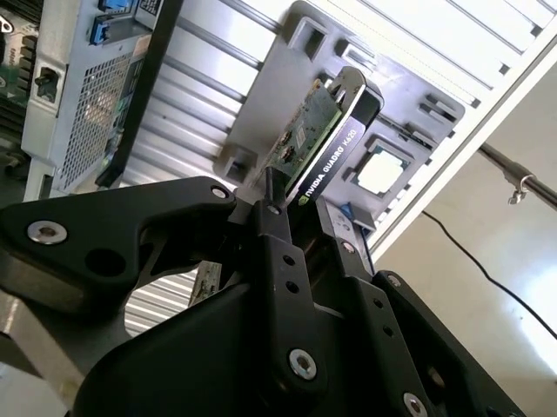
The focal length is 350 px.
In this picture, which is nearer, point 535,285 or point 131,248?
point 131,248

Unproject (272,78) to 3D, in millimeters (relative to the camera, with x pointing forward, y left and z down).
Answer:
(357, 5, -134)

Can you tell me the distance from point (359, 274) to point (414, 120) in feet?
1.046

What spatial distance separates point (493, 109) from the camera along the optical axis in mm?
381

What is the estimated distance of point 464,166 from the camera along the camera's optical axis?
1.376 metres

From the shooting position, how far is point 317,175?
0.430ft

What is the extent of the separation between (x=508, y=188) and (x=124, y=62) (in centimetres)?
160.8

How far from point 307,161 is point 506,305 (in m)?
2.147

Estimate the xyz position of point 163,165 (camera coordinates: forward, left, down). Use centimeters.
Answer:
(41.3, 13.7, -5.1)

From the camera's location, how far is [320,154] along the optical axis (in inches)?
5.04

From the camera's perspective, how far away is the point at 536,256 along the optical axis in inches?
65.24

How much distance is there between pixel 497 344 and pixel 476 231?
898 mm

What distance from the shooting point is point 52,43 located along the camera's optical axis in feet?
0.614

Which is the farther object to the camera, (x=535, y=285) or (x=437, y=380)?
(x=535, y=285)

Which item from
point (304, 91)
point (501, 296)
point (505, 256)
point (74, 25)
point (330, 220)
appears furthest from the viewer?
point (501, 296)

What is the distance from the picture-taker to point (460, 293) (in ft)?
5.788

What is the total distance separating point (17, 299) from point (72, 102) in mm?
199

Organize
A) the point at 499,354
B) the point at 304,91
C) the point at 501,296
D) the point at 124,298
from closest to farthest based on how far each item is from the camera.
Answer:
the point at 124,298, the point at 304,91, the point at 501,296, the point at 499,354

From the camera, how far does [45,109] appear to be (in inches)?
8.14

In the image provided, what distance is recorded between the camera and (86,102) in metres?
0.244

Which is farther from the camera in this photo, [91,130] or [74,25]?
[91,130]

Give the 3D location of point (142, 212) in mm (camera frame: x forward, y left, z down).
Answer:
(82, 32, 1)

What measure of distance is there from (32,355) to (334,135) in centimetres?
10.6
